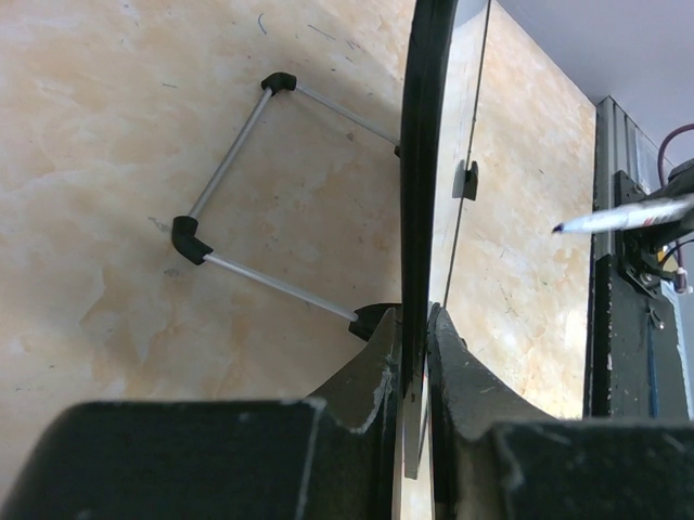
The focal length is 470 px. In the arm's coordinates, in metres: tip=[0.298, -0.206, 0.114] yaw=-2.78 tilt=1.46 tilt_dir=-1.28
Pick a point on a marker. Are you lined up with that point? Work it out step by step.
Marker: pixel (665, 210)
Where the gripper would land, going straight down: (295, 403)
Gap right in the image ≈ 0.107 m
Gap up in the image ≈ 0.066 m
Image right, in the arm's axes = (cos(yaw), sin(yaw)) = (cos(-2.78), sin(-2.78)) = (-0.935, -0.354)
Image up, in the arm's axes = (-sin(yaw), cos(yaw)) = (0.354, -0.935)
Move = gap right × image right + gap up × image up = 0.107 × (-0.935, -0.354) + 0.066 × (0.354, -0.935) = (-0.077, -0.100) m
Target = tip + move = (0.298, -0.206) + (-0.077, -0.100) = (0.221, -0.306) m
Distance to move = √((-0.077)² + (-0.100)²) = 0.126 m
Lined up (within 0.02 m)? 0.126 ≥ 0.02, so no
